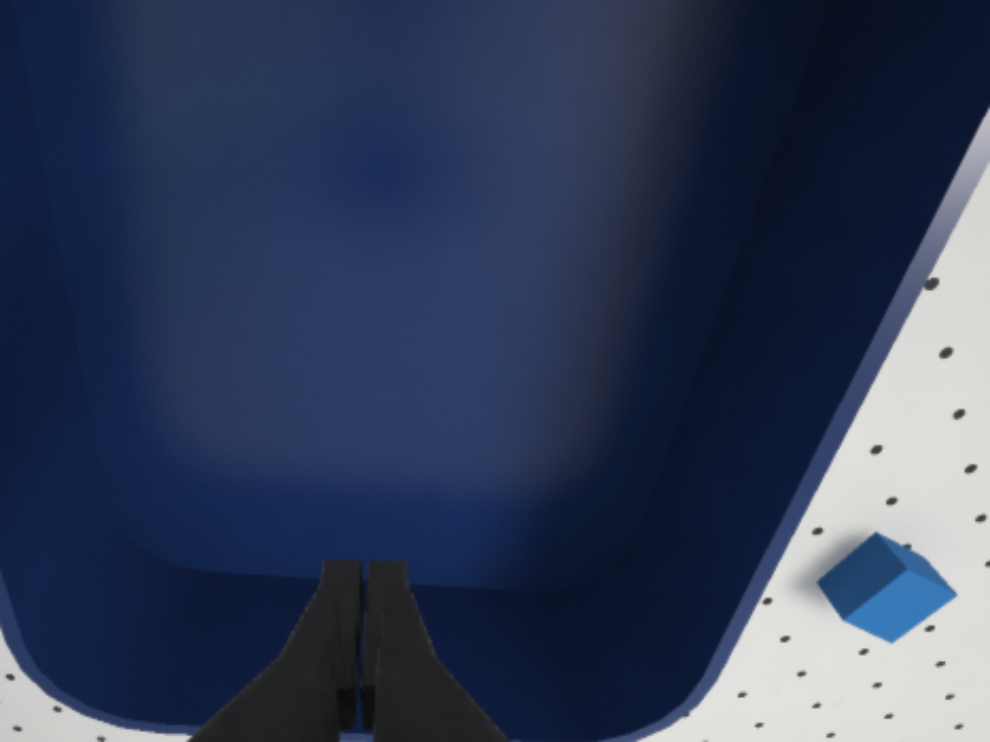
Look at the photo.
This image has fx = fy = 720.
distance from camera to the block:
279 mm.
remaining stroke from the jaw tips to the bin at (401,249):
126 mm.
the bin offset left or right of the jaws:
Right by 6 mm.
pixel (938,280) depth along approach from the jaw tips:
131 mm.
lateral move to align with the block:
Right by 193 mm.
